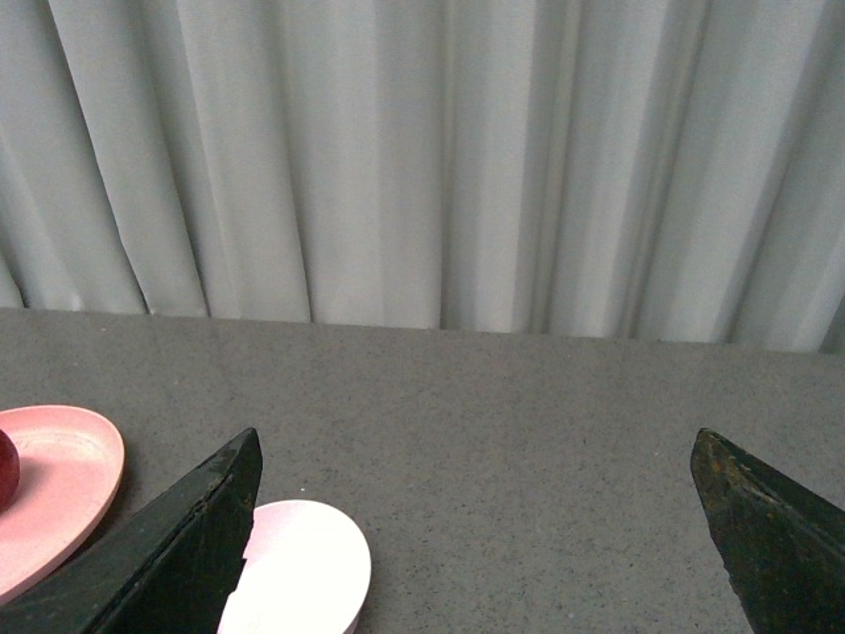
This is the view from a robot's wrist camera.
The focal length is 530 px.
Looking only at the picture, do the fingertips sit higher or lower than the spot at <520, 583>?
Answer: Higher.
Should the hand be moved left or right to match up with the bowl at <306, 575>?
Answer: Left.
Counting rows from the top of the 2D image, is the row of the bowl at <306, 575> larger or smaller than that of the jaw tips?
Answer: Larger.
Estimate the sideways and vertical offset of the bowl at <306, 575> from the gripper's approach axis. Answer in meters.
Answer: 0.09 meters to the left, 0.28 meters down.
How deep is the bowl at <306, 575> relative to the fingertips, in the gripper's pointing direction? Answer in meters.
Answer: 0.16 meters.
